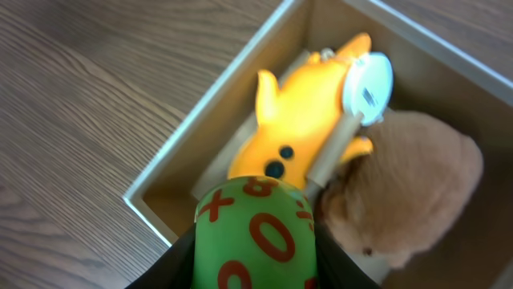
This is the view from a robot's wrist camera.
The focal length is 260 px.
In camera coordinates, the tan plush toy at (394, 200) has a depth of 15 cm.
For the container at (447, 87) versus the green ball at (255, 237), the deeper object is the container.
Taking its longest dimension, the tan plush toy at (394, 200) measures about 10 cm.
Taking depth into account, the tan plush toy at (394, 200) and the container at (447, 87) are 8 cm apart.
